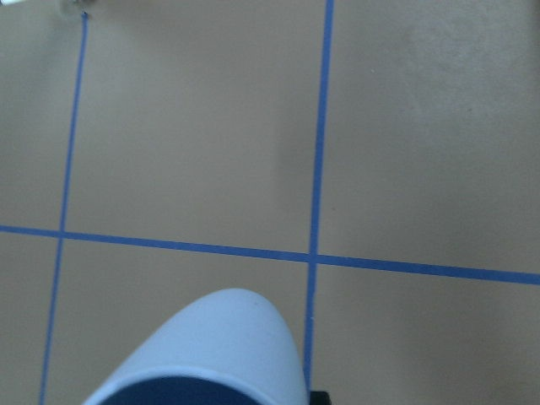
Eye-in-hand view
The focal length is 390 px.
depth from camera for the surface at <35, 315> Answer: 0.600 m
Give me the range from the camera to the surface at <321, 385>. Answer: 0.430 m
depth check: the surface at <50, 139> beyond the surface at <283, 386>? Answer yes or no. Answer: yes
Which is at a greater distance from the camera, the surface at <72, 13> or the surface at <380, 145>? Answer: the surface at <72, 13>
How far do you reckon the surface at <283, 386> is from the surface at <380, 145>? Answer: 0.373 m
